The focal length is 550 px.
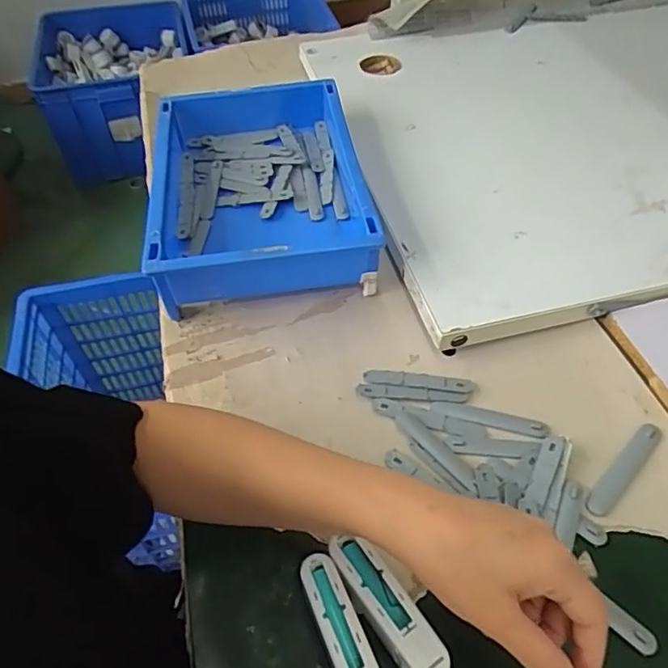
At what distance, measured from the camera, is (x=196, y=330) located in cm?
53.8

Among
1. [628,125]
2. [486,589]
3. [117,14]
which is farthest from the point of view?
[117,14]

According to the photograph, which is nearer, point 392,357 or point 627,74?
point 392,357

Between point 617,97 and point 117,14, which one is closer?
point 617,97

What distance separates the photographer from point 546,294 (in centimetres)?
50.0

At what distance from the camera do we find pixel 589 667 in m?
0.290

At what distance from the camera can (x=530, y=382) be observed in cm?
48.3

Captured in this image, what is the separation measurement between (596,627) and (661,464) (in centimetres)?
19.4

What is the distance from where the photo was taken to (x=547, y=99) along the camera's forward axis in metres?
0.757

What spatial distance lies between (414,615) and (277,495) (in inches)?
4.54

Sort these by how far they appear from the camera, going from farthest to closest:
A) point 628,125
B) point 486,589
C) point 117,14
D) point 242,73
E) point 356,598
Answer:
point 117,14 > point 242,73 > point 628,125 > point 356,598 > point 486,589

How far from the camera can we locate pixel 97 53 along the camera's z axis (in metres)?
1.867

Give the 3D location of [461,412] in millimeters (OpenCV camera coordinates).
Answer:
(109, 68, 470)

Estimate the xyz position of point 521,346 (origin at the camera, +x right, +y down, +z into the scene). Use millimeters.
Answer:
(174, 12, 509)

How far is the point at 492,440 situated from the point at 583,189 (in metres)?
0.338

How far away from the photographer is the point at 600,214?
1.910ft

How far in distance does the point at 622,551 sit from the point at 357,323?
11.35 inches

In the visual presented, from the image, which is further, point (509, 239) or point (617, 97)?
point (617, 97)

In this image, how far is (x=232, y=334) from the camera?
1.750 feet

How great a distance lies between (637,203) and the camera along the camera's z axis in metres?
0.590

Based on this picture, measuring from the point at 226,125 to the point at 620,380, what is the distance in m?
0.531

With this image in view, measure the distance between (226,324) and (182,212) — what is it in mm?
145

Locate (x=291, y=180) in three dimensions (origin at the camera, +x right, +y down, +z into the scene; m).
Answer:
(-0.048, -0.174, 0.622)
